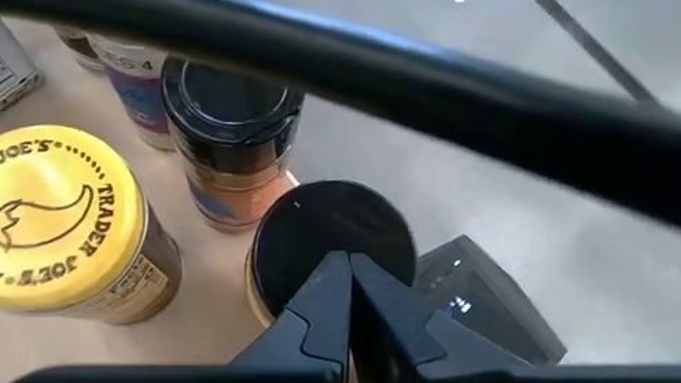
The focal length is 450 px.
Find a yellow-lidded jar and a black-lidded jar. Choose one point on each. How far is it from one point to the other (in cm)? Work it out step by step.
Yellow-lidded jar: pixel (55, 246), depth ≈ 10.7 cm
Black-lidded jar: pixel (232, 111), depth ≈ 13.0 cm
Offset in the image plane ≈ 5.4 cm
Depth offset = 13.0 − 10.7 = 2.3 cm
Distance = √(offset in the image plane² + depth offset²) = √(5.4² + 2.3²) = 5.9 cm
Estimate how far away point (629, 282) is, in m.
1.211
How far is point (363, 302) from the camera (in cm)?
8.4
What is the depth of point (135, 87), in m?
0.174
